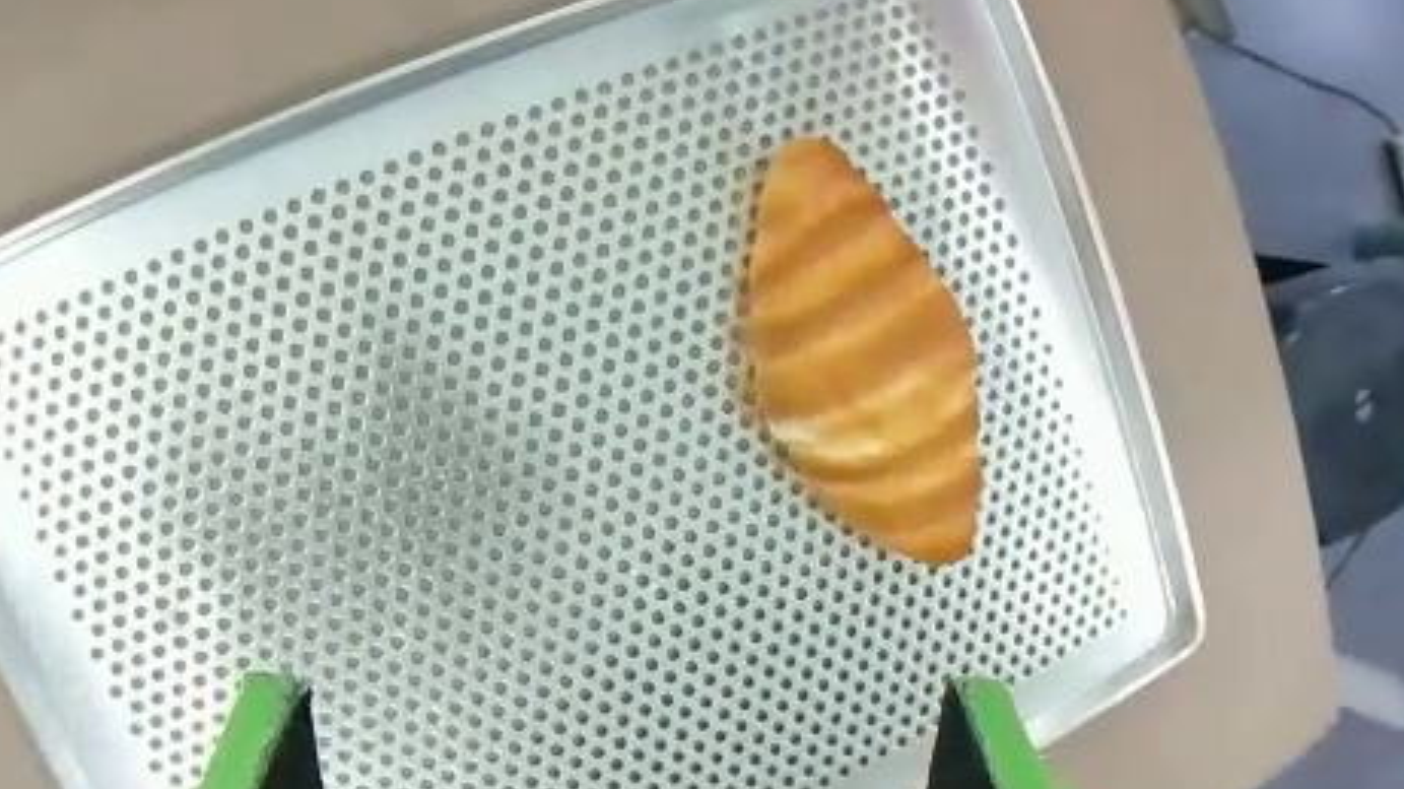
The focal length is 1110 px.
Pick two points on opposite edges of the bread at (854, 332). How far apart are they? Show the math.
Physical span ≈ 12.4 cm
Edge pixels: (847, 158), (864, 541)
Span in pixels = √((864 − 847)² + (541 − 158)²) = 383 px
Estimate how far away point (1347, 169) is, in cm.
148.7
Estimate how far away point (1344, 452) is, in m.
0.99
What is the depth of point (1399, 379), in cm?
100.7
